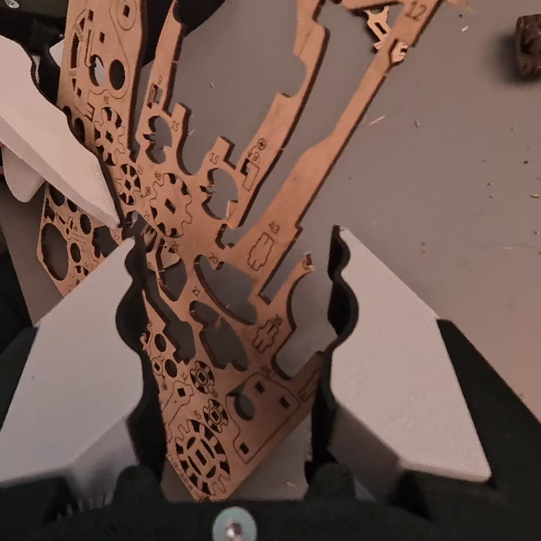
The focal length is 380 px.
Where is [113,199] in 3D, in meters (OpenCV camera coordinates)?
(-0.066, -0.030, 0.156)

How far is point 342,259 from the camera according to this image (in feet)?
0.394

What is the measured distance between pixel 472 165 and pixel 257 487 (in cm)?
16.9

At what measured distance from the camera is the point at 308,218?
0.623 feet

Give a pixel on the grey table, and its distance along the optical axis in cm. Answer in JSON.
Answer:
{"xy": [526, 253], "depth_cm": 16.6}

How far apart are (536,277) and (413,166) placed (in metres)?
0.069

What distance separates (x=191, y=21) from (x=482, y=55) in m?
0.170

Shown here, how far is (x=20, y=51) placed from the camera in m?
0.154

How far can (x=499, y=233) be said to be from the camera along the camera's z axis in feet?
0.560

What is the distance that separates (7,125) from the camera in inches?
5.39

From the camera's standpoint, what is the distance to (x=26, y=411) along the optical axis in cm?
6.7

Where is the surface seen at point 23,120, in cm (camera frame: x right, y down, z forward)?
(-9.5, -5.7, 13.9)

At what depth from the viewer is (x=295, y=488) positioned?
155 mm

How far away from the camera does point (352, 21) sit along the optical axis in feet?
0.723

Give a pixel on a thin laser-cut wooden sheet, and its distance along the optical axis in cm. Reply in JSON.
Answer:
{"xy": [283, 124], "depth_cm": 11.0}
